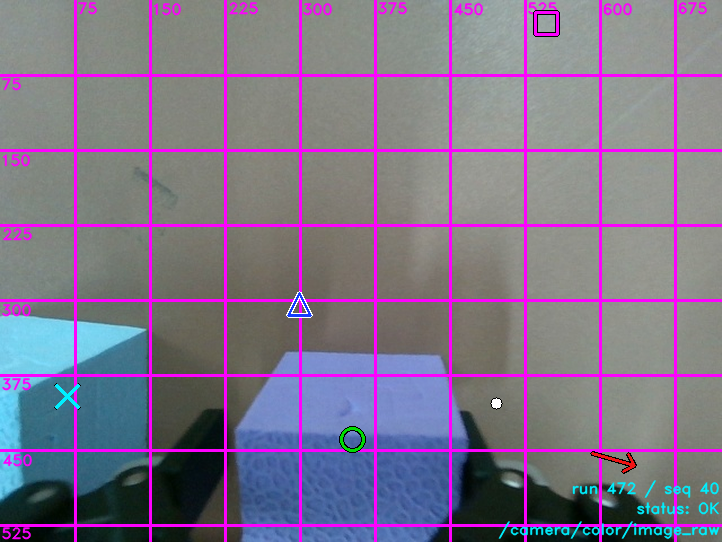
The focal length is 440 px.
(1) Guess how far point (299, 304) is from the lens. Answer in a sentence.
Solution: I'd say 168mm.
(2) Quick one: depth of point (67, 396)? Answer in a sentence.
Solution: I'd say 133mm.
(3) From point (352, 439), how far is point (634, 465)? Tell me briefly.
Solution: Just about 127mm.
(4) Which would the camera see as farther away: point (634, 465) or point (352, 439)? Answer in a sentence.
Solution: I'd go with point (634, 465).
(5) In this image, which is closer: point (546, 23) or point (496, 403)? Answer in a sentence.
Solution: That would be point (546, 23).
